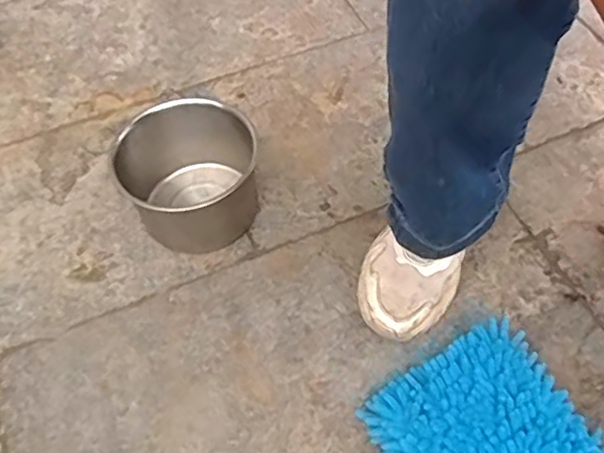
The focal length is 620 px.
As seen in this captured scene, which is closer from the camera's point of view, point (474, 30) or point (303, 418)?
point (474, 30)

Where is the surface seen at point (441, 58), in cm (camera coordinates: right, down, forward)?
(9.0, -10.9, 39.5)

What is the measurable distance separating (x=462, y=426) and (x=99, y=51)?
2.377ft

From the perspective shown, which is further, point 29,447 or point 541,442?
point 29,447

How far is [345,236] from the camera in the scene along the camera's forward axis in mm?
719

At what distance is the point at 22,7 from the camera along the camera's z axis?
38.94 inches

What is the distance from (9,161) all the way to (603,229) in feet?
2.452

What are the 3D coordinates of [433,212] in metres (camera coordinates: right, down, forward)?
(0.118, -0.013, 0.550)

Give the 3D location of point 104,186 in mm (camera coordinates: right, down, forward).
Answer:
(-247, -51, 785)

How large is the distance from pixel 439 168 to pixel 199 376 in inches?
13.07

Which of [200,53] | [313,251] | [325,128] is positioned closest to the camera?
[313,251]

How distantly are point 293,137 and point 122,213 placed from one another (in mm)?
236

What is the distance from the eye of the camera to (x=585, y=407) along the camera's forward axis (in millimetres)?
595

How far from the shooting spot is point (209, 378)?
2.101ft

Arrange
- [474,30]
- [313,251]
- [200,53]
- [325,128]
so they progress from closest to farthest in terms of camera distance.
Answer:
1. [474,30]
2. [313,251]
3. [325,128]
4. [200,53]

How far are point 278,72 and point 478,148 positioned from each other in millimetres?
467

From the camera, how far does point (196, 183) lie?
2.548 feet

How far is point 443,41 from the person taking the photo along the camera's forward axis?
38.4 centimetres

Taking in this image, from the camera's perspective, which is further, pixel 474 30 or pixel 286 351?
pixel 286 351

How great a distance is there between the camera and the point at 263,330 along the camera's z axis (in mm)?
663

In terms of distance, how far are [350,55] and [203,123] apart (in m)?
0.282

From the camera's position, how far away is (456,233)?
1.898 ft

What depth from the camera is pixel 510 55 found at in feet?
1.327
